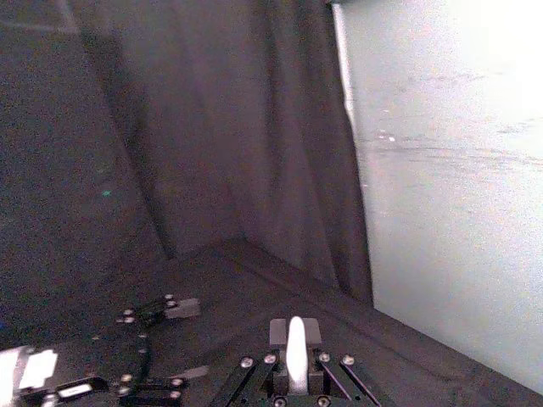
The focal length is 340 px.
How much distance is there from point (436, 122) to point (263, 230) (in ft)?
1.493

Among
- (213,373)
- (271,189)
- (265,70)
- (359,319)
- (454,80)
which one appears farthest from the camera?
(271,189)

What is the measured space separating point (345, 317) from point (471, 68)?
0.452 metres

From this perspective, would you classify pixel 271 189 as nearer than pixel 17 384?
No

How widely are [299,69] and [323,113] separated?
110 millimetres

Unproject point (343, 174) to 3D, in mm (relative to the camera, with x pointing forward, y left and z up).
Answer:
(787, -170, 70)

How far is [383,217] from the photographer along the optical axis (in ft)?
2.645

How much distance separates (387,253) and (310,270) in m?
0.202

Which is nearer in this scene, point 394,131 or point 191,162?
point 394,131

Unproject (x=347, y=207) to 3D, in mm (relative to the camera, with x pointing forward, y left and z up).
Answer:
(809, -185, -8)

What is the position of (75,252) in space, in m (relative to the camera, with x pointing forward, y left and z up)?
(0.683, 0.401, -0.100)

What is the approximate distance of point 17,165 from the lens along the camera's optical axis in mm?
602

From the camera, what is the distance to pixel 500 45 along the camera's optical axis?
50.4 centimetres

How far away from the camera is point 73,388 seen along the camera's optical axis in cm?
27.9

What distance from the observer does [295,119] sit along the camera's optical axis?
775 millimetres

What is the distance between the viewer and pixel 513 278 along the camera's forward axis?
0.597 m

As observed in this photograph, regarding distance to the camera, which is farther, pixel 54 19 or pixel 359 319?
pixel 54 19

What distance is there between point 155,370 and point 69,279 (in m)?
0.364

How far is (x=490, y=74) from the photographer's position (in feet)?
1.726

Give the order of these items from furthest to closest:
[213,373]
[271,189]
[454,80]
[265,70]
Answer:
[271,189], [265,70], [454,80], [213,373]

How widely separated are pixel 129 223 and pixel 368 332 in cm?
53.7

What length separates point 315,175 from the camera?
0.818 metres

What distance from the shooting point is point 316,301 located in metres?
0.512
